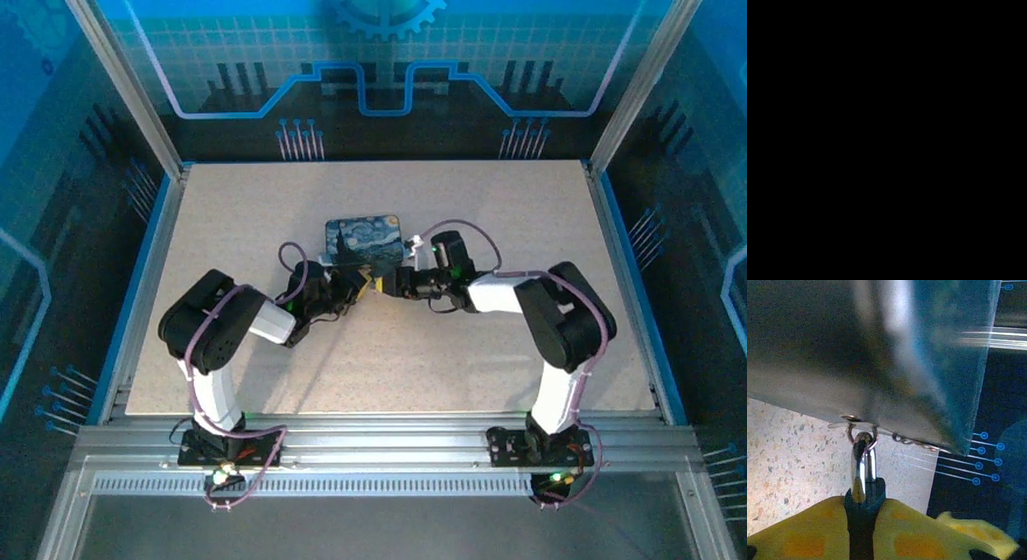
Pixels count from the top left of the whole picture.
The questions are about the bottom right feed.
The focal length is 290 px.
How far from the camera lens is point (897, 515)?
80 mm

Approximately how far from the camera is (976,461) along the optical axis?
727 mm

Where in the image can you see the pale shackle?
(865,457)

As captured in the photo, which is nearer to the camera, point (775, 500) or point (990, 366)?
point (775, 500)

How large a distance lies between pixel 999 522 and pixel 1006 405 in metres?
0.271

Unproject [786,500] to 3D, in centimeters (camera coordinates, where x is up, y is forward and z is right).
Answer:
(-3.8, 13.6, -4.7)

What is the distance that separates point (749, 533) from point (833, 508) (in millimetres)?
56

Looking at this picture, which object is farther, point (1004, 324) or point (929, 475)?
point (1004, 324)

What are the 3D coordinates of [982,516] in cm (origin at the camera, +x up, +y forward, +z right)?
(-21.8, 69.6, 21.4)

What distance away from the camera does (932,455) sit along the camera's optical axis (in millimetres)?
603

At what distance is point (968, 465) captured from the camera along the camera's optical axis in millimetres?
729

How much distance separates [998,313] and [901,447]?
0.520m

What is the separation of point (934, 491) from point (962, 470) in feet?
0.276

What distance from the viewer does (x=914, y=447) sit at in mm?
410

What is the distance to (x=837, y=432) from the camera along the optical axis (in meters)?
0.175

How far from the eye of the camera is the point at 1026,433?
2.346ft

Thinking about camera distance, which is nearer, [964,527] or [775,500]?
[775,500]

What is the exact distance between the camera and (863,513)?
0.083 m
